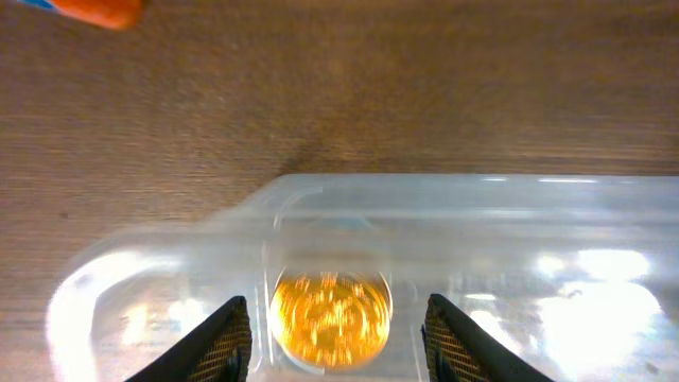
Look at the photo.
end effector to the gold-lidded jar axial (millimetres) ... 11
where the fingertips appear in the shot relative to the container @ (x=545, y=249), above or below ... below
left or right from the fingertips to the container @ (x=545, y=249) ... right
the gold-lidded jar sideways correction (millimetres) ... left: 2
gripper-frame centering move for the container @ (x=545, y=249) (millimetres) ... right: 96, down: 21
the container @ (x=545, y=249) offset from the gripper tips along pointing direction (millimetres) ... 60
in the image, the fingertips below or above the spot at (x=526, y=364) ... above
